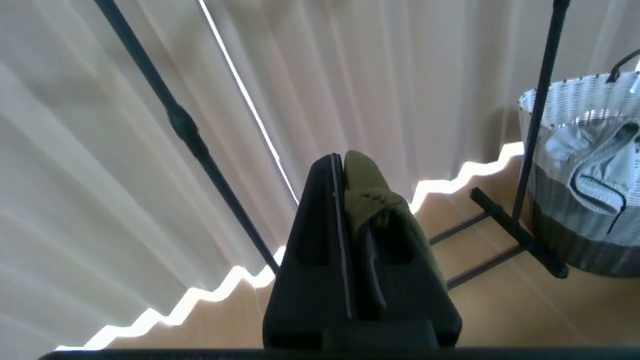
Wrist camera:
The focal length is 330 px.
<question>Where along the depth axis is pixel (x=248, y=36), counting from the camera?
A: 292 mm
B: 457 mm
C: 717 mm</question>
<answer>C</answer>
<question>Next: pixel (x=573, y=305) or pixel (x=110, y=28), which is closer to the camera?
A: pixel (x=573, y=305)
B: pixel (x=110, y=28)</question>
<answer>B</answer>
<question>What's the distance from my viewpoint to pixel (x=439, y=138)?
A: 1103 mm
B: 1655 mm</question>
<answer>A</answer>
<question>Pixel (x=212, y=245) or pixel (x=486, y=15), which one's closer?
A: pixel (x=486, y=15)
B: pixel (x=212, y=245)</question>
<answer>A</answer>
<question>Can you tell how far pixel (x=535, y=211) is from the camera?
A: 595 mm
B: 959 mm
C: 370 mm
D: 230 mm</question>
<answer>B</answer>
